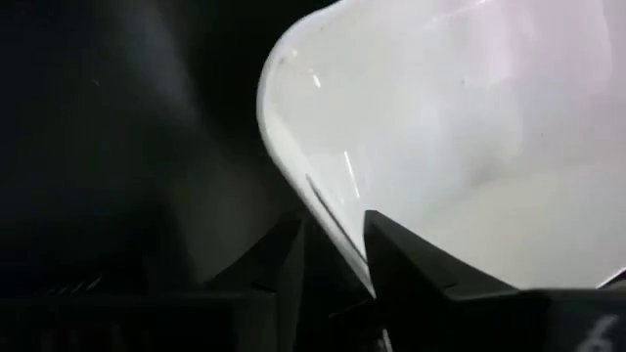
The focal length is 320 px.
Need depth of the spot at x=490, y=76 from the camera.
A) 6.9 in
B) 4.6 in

A

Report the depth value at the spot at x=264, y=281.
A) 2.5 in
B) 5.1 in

A

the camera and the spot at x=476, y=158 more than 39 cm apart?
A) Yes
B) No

B

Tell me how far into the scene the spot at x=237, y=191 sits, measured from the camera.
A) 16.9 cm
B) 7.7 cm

A

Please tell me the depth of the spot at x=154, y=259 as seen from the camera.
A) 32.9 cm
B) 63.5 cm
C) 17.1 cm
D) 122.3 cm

C

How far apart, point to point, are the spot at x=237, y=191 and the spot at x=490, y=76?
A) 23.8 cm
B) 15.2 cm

B

